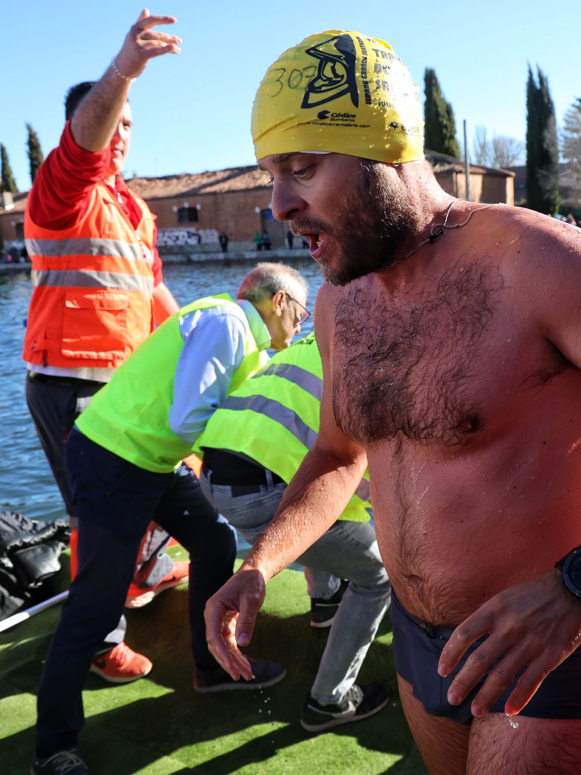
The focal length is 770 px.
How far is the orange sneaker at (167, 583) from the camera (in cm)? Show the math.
Edge pixels: (126, 600), (188, 570)
Actual size parallel to the image plane ≈ 39.4 cm
Size in pixels = √((188 - 126)² + (600 - 570)²) = 69 px
Depth = focal length · actual size / size in pixels = 770 · 39.4 / 69 = 439.7 cm
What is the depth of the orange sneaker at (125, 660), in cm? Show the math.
Edge pixels: (90, 670), (152, 664)
Actual size parallel to the image plane ≈ 30.4 cm
Size in pixels = √((152 - 90)² + (670 - 664)²) = 62 px
Depth = focal length · actual size / size in pixels = 770 · 30.4 / 62 = 377.5 cm
